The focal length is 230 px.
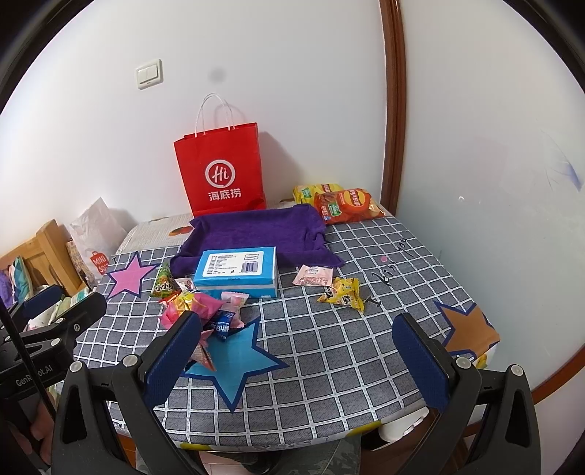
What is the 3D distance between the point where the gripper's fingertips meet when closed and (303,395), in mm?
217

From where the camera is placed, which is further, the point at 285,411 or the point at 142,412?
the point at 285,411

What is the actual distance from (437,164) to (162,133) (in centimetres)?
85.3

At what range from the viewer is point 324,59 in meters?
0.515

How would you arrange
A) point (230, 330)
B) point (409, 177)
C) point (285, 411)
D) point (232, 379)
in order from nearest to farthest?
1. point (285, 411)
2. point (232, 379)
3. point (230, 330)
4. point (409, 177)

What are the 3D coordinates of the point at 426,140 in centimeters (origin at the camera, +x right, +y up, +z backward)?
(40.3, 33.8, -56.1)

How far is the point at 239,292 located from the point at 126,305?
0.918 feet

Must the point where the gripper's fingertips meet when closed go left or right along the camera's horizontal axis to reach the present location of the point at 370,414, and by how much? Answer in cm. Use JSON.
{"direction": "right", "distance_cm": 10.0}

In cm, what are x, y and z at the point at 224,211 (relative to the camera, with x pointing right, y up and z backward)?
(-21.5, 11.3, -63.9)

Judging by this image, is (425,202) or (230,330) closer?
(230,330)

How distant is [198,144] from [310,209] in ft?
1.166

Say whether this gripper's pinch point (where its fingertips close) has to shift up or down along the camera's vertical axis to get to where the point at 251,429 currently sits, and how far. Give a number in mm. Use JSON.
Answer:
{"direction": "down", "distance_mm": 200}

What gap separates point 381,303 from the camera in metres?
0.386

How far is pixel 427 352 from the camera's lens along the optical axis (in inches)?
2.87

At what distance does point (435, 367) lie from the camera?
6.4 centimetres

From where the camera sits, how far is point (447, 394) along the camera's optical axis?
0.054 metres

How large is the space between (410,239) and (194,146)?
62.4 centimetres

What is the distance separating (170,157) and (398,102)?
787 mm

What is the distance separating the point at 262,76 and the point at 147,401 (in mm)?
742

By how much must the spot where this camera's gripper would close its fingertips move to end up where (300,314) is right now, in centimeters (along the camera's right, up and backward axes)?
(0.5, -7.8, -25.7)

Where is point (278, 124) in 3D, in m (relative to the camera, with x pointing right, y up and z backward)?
(-0.060, 0.392, -0.628)

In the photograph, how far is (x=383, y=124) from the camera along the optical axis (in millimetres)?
681

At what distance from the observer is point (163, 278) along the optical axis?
40.2 centimetres

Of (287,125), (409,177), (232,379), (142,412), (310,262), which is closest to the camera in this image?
(142,412)

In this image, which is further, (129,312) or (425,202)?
(425,202)

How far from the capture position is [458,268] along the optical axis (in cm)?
53.0

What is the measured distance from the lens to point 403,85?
547mm
